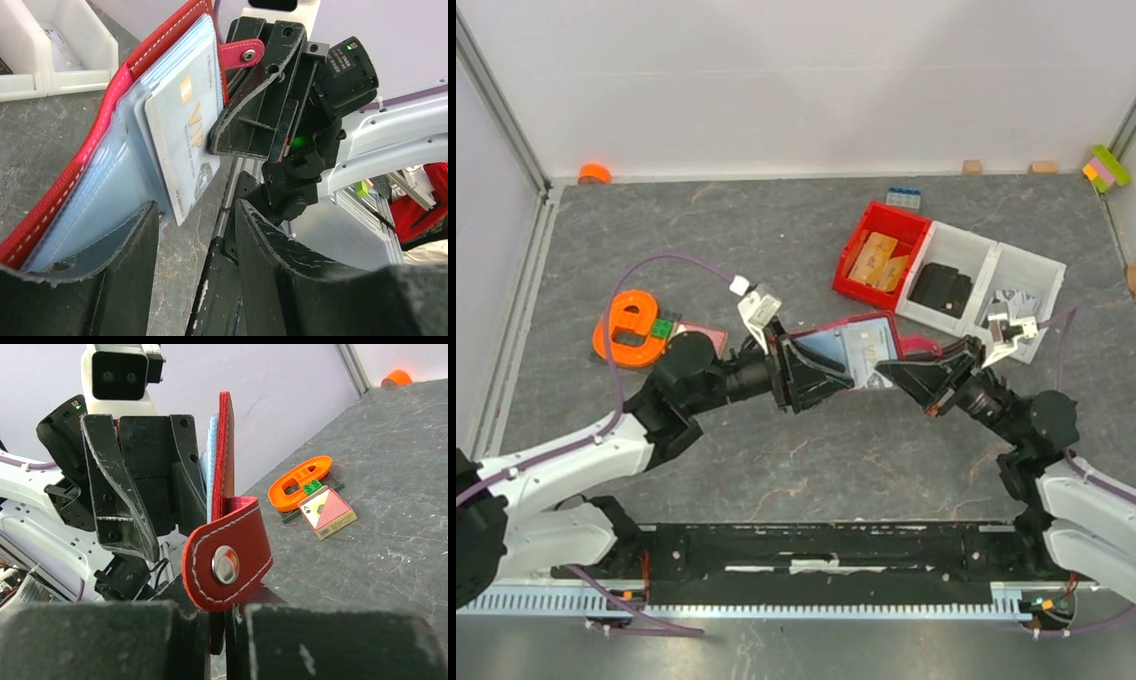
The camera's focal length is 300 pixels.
Prompt: Which one is more in the foreground, the point at <208, 178> or the point at <191, 81>? Answer in a sentence.
Response: Looking at the point at <208, 178> and the point at <191, 81>, what sits nearer the lens is the point at <191, 81>.

Prompt: Which is nearer in depth, the pale blue plastic card at <185, 133> or the point at <79, 57>? Answer in a sentence.
Response: Of the two, the pale blue plastic card at <185, 133> and the point at <79, 57>, the one nearest the camera is the pale blue plastic card at <185, 133>.

Prompt: Measure how far the point at <348, 171> and the pale blue plastic card at <185, 133> are from each other. Report lengths in mm. Answer in a sentence.
Response: The Euclidean distance from the point at <348, 171> to the pale blue plastic card at <185, 133> measures 333 millimetres.

